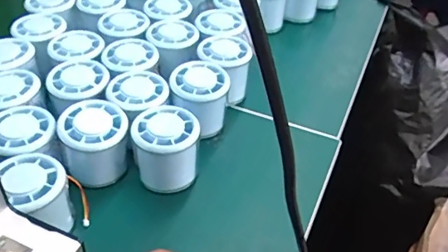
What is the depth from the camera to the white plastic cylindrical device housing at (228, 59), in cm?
50.3
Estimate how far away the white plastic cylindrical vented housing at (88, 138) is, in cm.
40.7
